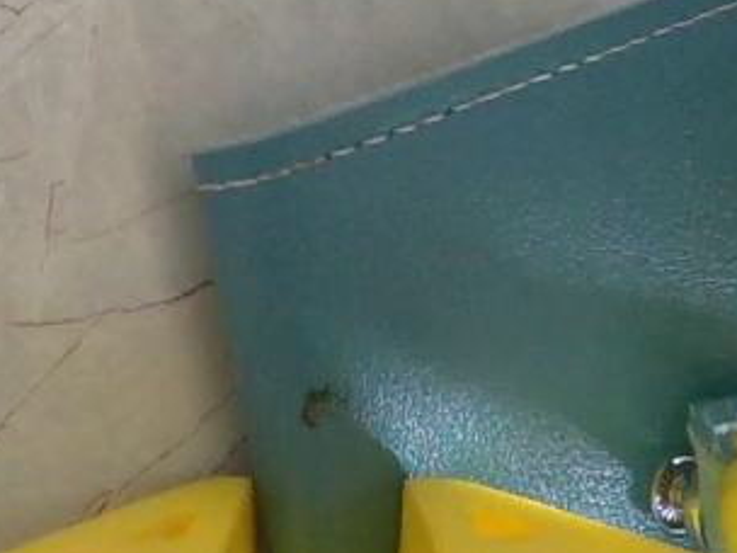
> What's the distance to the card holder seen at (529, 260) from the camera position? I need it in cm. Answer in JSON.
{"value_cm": 9.5}
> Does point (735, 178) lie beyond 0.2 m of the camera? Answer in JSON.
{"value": false}
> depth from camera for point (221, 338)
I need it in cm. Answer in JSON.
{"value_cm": 9.3}
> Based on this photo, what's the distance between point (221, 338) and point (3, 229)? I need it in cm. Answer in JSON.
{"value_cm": 2.4}
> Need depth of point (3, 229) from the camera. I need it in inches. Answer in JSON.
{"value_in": 3.1}
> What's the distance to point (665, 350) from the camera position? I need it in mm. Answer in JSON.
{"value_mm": 104}
